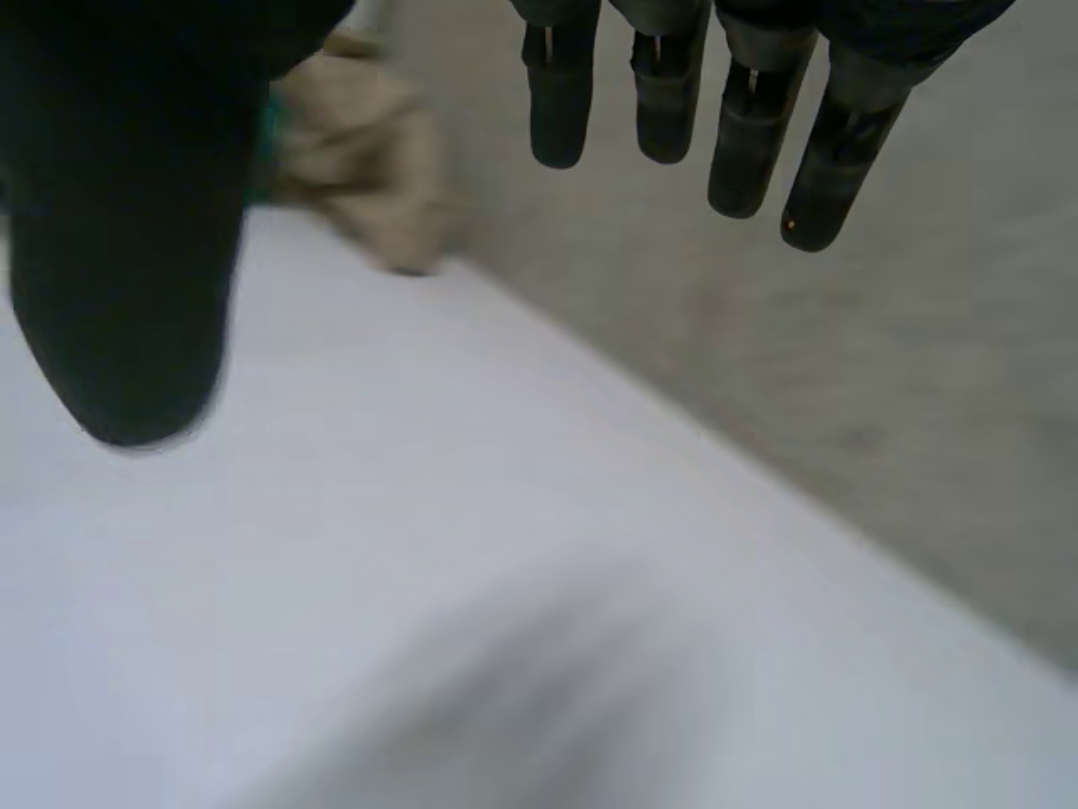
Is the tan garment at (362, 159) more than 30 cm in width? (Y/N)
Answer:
N
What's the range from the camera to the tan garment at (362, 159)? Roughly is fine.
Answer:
27 in or so.
